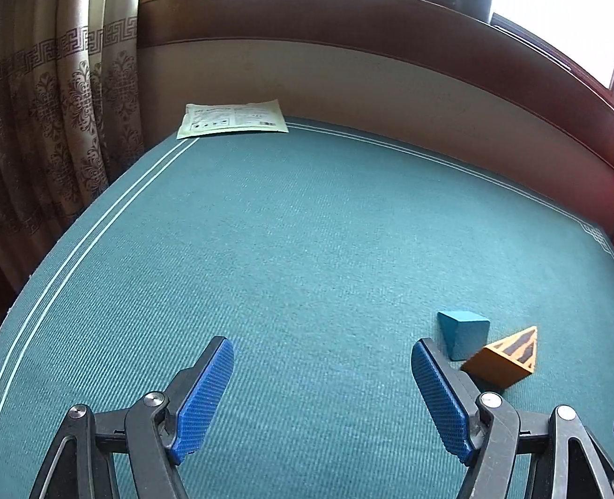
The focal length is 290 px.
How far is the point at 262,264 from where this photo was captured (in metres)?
0.200

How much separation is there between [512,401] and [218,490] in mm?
186

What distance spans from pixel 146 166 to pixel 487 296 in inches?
14.14

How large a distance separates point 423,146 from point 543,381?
1.259ft

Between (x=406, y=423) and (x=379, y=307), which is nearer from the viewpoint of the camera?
(x=406, y=423)

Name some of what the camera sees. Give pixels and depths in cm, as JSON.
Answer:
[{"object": "blue block", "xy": [463, 334], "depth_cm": 16.0}, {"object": "green desk", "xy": [296, 236], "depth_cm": 22.3}]

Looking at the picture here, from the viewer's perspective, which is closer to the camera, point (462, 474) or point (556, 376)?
point (462, 474)

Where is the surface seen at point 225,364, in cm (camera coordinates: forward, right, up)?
(10.6, -3.3, -4.5)

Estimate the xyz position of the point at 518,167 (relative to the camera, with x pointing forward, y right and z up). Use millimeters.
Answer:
(391, 367, 150)

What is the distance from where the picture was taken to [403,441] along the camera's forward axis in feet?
0.404

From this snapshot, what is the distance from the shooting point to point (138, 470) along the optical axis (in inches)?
1.64

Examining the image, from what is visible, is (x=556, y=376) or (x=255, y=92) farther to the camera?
(x=255, y=92)

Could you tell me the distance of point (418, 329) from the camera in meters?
0.176

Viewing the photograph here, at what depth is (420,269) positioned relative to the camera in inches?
8.42

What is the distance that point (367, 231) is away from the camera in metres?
0.238

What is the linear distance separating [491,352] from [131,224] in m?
0.280

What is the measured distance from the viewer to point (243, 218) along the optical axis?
0.231 meters

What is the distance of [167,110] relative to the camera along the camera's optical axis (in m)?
0.471
